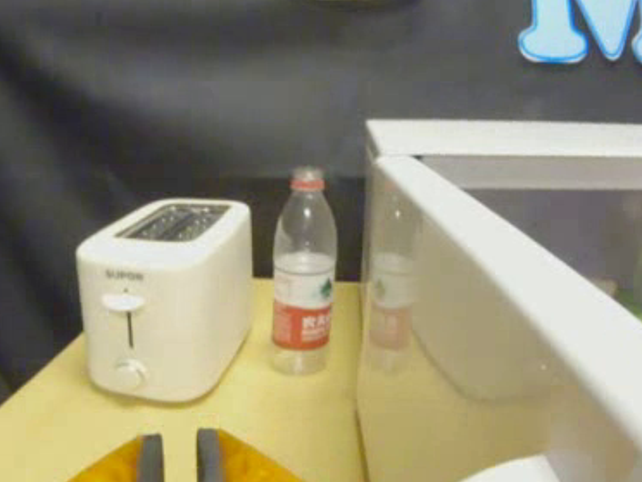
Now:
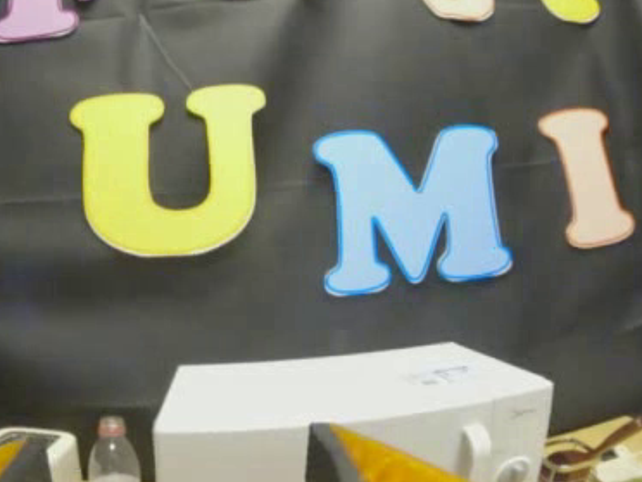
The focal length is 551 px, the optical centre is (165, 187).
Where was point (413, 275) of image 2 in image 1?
[609, 50]
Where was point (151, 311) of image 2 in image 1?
[326, 63]
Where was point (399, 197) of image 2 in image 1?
out of view
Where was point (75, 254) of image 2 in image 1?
[236, 0]
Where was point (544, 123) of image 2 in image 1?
out of view
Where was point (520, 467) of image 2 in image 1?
out of view
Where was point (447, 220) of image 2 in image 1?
out of view
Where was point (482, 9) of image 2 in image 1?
out of view
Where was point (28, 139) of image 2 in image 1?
out of view
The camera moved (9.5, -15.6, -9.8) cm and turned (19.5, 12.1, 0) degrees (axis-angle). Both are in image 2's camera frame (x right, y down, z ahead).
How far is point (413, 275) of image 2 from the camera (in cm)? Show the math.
Same point in image 1: (609, 50)
Lens distortion: too large to triangulate
Estimated depth ≈ 87.6 cm
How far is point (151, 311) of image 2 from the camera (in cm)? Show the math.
Same point in image 1: (326, 63)
Lens distortion: too large to triangulate
Estimated depth ≈ 89.1 cm
